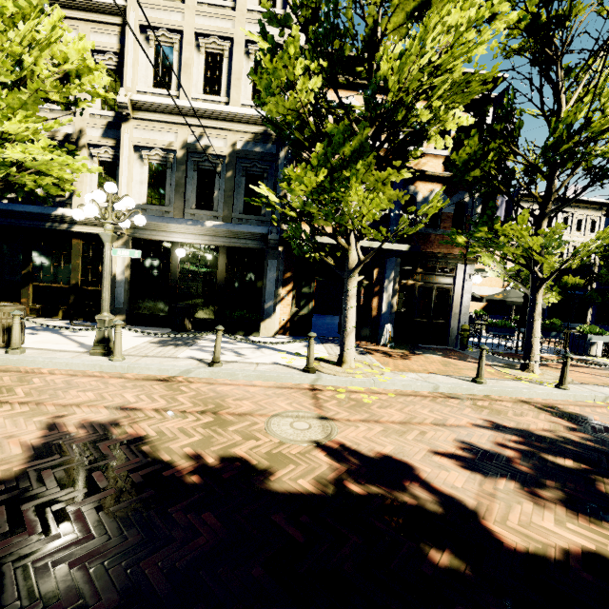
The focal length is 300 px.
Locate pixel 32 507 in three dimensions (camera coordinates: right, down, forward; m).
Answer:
(-2.24, 1.68, 2.51)

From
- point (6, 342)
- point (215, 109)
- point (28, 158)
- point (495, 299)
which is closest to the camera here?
point (28, 158)

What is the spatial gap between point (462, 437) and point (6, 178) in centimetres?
1002

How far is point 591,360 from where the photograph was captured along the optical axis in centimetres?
1144

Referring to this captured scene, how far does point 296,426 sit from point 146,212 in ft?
30.4

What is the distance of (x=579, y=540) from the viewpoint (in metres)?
2.66

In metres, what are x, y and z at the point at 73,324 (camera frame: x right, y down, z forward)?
(-7.21, 0.64, 9.52)

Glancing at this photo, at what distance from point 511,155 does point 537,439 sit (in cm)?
840

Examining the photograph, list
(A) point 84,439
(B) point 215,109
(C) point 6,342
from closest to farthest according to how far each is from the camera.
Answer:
(A) point 84,439
(C) point 6,342
(B) point 215,109

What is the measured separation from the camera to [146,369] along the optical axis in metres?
6.04

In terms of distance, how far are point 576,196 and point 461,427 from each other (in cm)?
742

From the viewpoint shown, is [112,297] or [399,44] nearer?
[399,44]

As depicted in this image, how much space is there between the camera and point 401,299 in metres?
17.1

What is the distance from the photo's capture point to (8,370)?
5.60 meters

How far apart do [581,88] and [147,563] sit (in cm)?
1294

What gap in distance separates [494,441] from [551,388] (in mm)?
3861

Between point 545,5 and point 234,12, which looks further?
point 234,12

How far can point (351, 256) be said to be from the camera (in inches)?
279

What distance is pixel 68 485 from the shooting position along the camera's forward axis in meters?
2.80

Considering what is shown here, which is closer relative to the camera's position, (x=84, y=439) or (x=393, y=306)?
(x=84, y=439)

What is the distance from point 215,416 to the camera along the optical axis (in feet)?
14.6

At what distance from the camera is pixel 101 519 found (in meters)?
2.46

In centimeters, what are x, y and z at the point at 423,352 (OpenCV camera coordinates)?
(396, 159, 1010)
